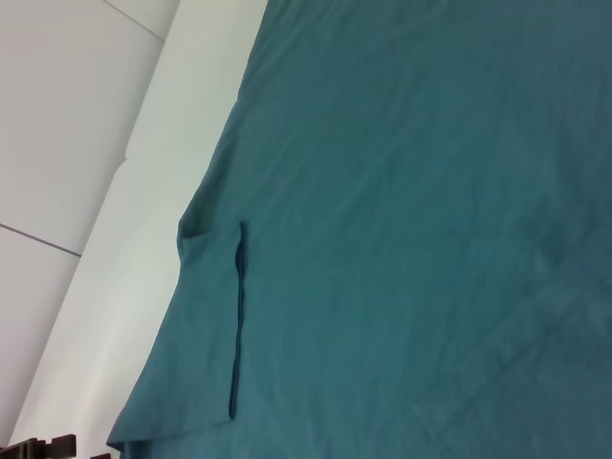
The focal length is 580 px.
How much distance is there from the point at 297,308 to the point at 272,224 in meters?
0.102

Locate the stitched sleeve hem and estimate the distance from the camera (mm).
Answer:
(234, 317), 504 mm

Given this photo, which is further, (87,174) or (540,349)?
(87,174)

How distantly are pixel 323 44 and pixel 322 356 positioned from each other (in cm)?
32.5

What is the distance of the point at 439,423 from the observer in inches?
12.57

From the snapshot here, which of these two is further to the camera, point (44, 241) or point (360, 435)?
point (44, 241)

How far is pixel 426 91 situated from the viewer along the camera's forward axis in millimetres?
437

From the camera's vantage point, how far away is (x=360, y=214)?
17.22 inches

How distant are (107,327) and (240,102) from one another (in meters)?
0.310

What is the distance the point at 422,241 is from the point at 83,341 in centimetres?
52.1

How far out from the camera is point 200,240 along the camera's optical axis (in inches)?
23.24

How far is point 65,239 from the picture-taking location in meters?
0.872

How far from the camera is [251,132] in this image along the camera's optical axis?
620 mm

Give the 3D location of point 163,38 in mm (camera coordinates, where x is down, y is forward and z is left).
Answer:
(-328, 986, 251)

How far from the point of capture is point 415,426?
0.330 m

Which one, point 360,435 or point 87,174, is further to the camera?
point 87,174

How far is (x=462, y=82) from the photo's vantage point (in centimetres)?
41.3

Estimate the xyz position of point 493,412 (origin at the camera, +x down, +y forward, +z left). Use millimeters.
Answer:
(92, 299, -93)
